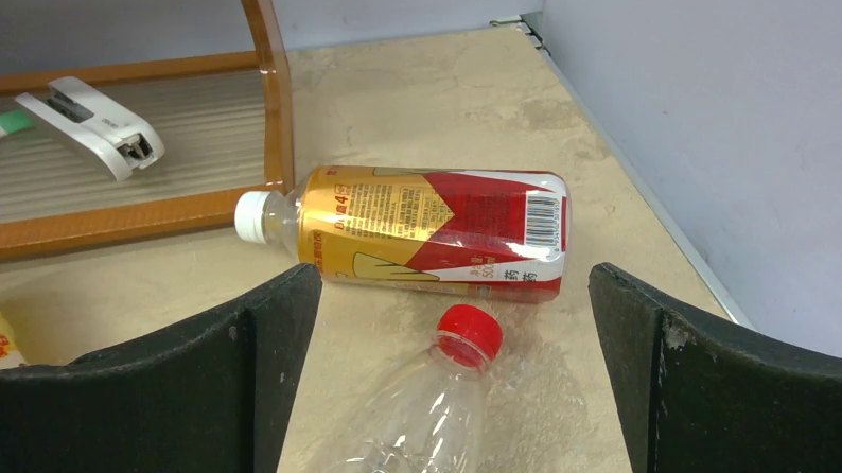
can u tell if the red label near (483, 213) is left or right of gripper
Right, that's it.
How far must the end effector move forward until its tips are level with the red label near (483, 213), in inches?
Approximately 2.6 in.
